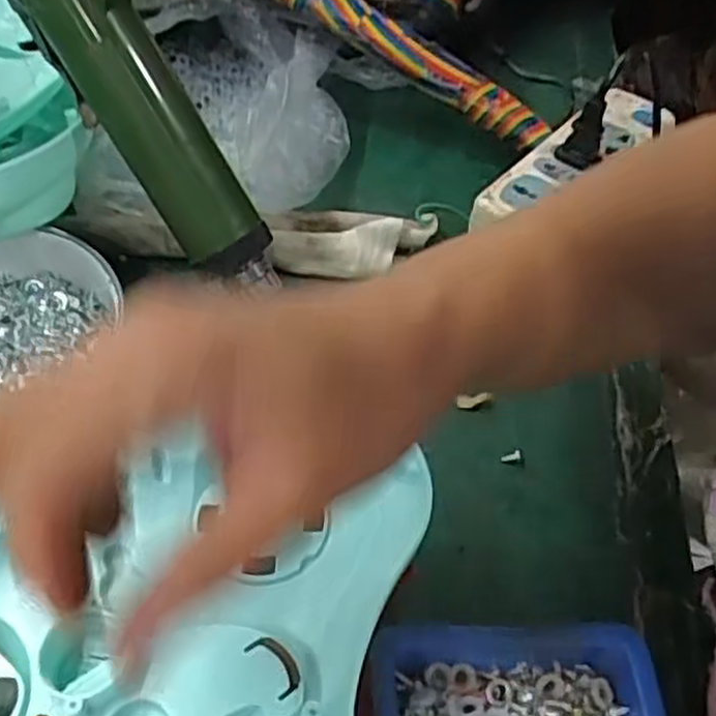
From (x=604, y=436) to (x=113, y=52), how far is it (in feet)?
0.949

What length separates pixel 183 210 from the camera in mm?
374

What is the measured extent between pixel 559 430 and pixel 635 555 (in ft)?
0.230

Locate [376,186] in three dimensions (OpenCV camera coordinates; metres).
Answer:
(0.011, -0.108, 0.505)

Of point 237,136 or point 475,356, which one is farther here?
point 237,136

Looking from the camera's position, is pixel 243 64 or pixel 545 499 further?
pixel 243 64

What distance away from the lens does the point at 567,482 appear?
1.244ft

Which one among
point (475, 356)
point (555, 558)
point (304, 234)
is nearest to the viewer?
point (475, 356)

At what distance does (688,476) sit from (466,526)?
474 mm

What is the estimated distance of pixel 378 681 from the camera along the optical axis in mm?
261

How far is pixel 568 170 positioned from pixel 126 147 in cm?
25.1

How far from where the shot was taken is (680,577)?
0.347 metres

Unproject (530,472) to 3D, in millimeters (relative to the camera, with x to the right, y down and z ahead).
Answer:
(82, 55, 381)

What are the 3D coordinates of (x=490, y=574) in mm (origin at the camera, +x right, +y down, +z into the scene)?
(58, 95, 345)

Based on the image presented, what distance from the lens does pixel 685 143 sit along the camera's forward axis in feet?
1.024

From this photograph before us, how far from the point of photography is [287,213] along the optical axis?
45.9cm

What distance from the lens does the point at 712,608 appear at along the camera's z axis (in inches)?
11.71

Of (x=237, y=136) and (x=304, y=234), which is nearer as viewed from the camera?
(x=237, y=136)

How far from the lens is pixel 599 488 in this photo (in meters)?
0.376

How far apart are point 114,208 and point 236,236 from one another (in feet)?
0.294

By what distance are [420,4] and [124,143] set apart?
0.747ft

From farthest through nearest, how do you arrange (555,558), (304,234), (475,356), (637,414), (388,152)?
(388,152) > (304,234) > (637,414) > (555,558) > (475,356)

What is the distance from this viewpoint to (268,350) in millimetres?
196
